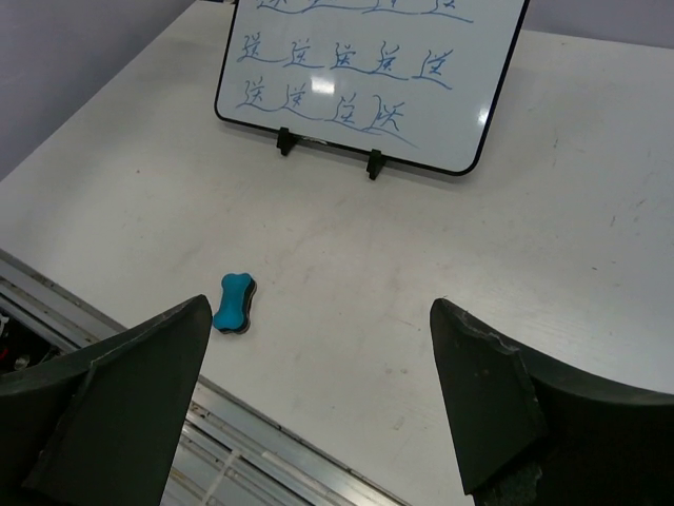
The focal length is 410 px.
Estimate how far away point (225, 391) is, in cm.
45.5
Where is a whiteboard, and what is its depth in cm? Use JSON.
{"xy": [398, 78], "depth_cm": 52.7}
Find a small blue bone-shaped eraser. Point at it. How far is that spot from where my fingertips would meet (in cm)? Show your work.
Where the fingertips would meet: at (319, 305), depth ≈ 14.9 cm
Small blue bone-shaped eraser: at (233, 316), depth ≈ 47.7 cm
Ahead = object depth - fingertip depth = 47.7 - 14.9 = 32.8 cm
Right of the fingertips ≈ -11.4 cm
Down from the fingertips ≈ 5.0 cm
Straight-line distance = sqrt(ahead^2 + right^2 + down^2) = sqrt(32.8^2 + (-11.4)^2 + 5.0^2) = 35.1 cm
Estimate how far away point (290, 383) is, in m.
0.45
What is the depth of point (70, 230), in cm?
63.1
